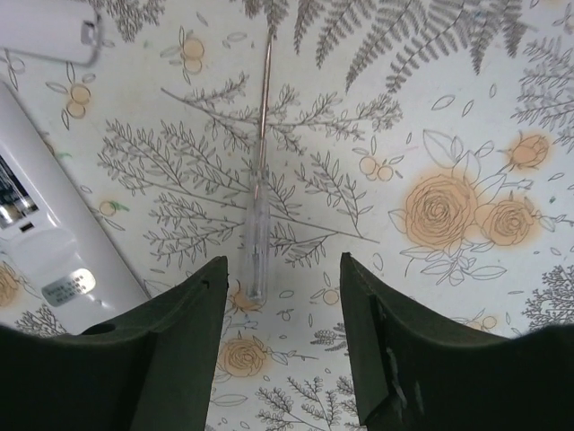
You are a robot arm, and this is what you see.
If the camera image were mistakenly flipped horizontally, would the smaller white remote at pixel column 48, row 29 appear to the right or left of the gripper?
right
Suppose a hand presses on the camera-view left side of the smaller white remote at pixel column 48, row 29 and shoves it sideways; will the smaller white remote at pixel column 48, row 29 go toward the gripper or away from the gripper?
toward the gripper
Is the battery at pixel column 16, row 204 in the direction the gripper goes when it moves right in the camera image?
no
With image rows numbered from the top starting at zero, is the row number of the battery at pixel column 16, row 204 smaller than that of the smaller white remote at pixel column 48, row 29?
no
